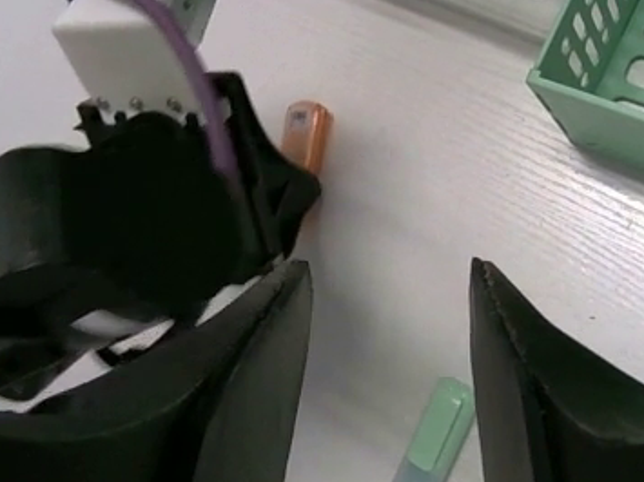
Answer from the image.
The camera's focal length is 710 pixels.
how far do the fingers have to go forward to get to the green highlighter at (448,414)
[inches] 2.3
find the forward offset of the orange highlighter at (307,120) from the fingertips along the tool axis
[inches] 8.8
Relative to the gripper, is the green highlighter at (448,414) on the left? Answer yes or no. no
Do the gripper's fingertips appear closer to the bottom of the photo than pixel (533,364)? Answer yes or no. no
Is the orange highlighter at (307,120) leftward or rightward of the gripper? left
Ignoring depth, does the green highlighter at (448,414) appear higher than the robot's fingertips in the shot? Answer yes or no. no
